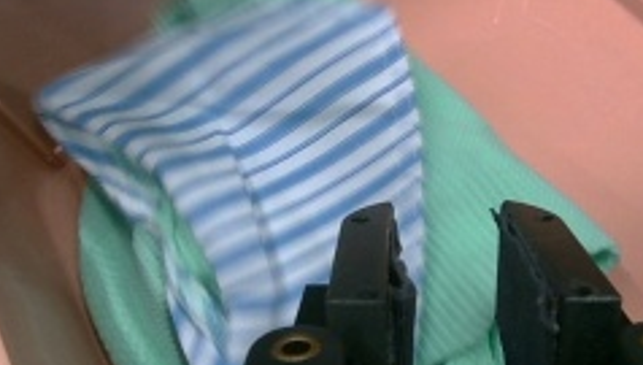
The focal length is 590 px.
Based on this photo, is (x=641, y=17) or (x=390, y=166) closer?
(x=390, y=166)

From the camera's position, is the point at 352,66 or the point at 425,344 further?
the point at 352,66

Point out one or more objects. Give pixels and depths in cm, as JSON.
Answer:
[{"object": "green cloth", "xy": [476, 198], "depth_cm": 16.8}]

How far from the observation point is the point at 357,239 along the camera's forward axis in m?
0.089

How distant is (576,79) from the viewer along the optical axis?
0.212 meters

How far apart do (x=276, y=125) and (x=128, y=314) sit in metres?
0.071

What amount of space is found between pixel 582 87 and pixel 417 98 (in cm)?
6.8

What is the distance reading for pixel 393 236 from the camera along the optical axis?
0.093 metres

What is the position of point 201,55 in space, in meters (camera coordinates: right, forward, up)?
(-0.037, 0.191, 0.039)

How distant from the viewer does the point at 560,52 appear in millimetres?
220

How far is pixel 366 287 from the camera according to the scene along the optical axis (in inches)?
2.93

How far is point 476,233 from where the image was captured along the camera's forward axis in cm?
16.3

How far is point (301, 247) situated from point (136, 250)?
0.185ft

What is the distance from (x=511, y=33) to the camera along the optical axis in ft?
0.745

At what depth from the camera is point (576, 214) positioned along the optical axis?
16.2 cm

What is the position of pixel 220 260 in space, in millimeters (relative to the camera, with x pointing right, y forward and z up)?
(-27, 165, -22)

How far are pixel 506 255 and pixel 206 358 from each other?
0.099 metres

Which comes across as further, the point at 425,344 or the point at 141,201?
the point at 141,201
